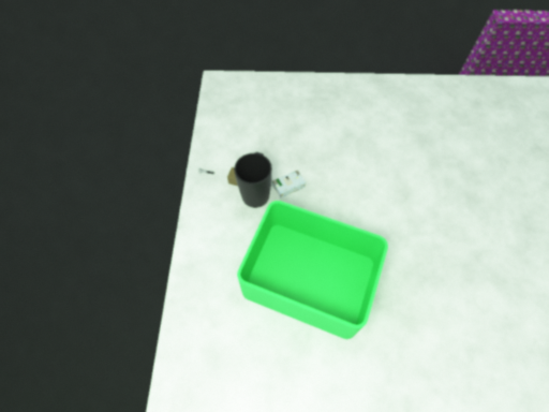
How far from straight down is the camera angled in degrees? 29 deg.
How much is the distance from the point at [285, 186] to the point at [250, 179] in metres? 0.086 m.
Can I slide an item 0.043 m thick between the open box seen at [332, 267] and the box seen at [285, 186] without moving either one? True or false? True.
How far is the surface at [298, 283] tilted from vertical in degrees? 90 deg.
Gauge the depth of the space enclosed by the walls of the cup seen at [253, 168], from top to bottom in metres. 0.114 m.
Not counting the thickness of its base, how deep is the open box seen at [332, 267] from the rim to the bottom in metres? 0.104 m.
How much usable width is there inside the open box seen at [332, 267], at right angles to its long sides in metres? 0.176 m.
